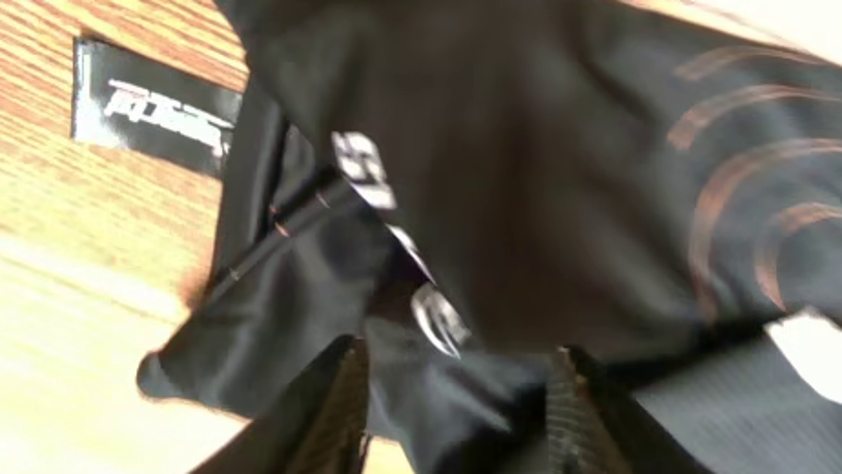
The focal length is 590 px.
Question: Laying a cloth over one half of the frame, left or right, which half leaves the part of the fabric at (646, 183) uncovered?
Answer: left

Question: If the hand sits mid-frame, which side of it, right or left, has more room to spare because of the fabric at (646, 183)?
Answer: left

